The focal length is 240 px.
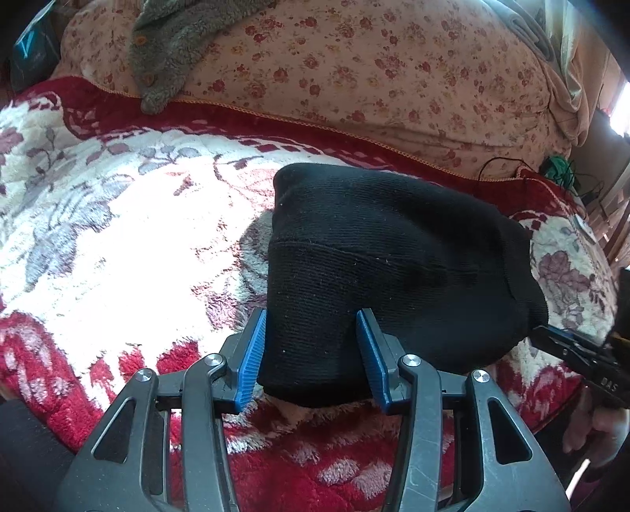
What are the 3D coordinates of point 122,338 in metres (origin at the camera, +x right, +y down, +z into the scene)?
(-0.120, 0.050, 0.112)

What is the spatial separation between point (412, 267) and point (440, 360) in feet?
0.183

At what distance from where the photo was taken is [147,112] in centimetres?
29.9

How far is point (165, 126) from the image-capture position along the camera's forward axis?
0.288 m

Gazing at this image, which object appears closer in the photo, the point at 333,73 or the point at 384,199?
the point at 384,199

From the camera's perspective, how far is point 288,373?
3.93 inches

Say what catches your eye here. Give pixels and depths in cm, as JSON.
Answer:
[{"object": "plush red-and-cream floral fleece blanket", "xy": [118, 221], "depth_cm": 15.3}]

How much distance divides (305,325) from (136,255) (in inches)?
5.29

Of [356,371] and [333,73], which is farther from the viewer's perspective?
[333,73]

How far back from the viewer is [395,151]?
0.416 meters

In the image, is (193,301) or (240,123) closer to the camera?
(193,301)

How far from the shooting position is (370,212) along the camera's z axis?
136 mm

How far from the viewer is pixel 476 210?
0.156 metres

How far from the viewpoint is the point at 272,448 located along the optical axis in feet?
0.350

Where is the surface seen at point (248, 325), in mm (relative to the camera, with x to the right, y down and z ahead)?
(-28, 29, 100)

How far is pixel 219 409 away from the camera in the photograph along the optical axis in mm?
63

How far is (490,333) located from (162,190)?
28.7 centimetres

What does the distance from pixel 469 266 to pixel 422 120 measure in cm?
38.1
